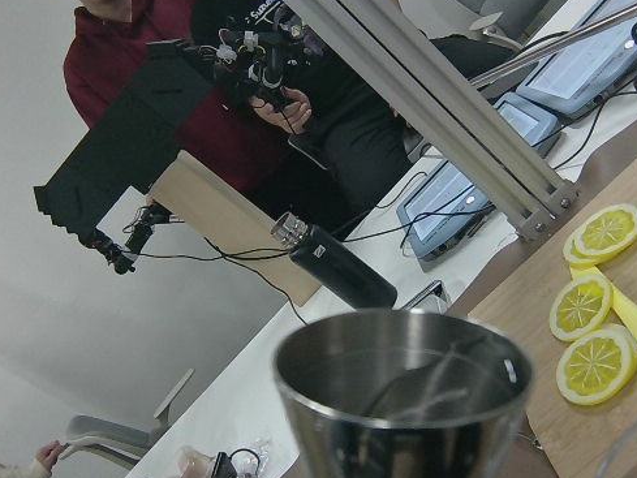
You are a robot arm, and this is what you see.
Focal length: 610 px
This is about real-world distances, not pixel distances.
[INFO] dist the spot at <158, 323> to the spot at <35, 377>: 574 millimeters
[INFO] distant one of the spot at <249, 225>, the spot at <35, 377>: The spot at <35, 377>
[INFO] true distance the spot at <444, 188> to the spot at <249, 225>: 410 millimeters
